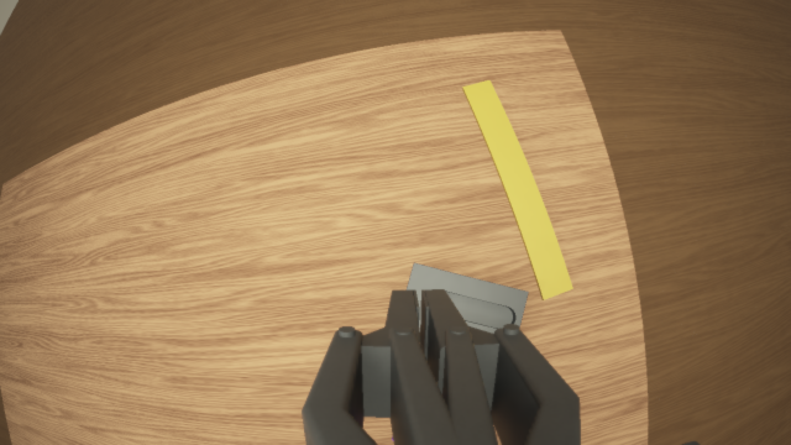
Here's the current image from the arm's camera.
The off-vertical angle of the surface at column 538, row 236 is 90 deg.
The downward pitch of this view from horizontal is 77 deg.
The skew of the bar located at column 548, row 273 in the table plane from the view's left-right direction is 73 deg.
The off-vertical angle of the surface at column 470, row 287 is 90 deg.
